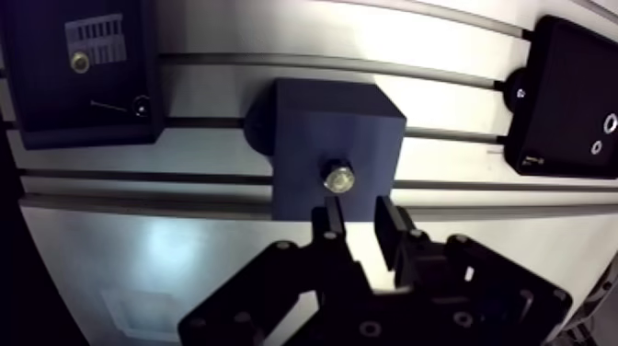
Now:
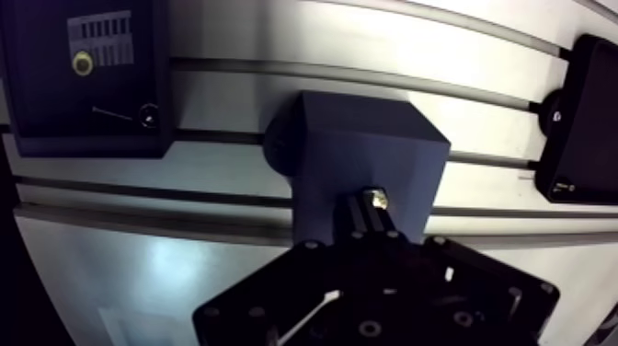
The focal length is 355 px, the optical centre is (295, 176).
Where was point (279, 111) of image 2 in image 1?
[258, 98]
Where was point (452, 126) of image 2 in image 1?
[417, 105]
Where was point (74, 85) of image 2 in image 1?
[72, 82]
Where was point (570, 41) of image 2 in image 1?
[532, 23]
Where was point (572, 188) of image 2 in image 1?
[542, 161]
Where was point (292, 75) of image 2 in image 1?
[269, 65]
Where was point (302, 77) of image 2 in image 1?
[277, 66]
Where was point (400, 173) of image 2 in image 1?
[363, 147]
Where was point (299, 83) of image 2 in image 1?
[275, 71]
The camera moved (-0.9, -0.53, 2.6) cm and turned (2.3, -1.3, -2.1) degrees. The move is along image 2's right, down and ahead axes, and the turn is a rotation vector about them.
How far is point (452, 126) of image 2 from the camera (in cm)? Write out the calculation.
Same point in image 1: (417, 105)
Lens distortion: too large to triangulate
Depth ≈ 23.6 cm
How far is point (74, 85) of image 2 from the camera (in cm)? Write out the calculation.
Same point in image 1: (72, 82)
Lens distortion: too large to triangulate
Depth ≈ 20.4 cm
